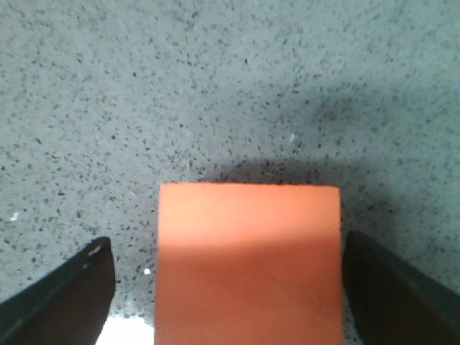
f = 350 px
<question>How far is the orange block from where the picture was taken (meters)? No need to be exact.</question>
<answer>The camera is 0.11 m from the orange block.</answer>
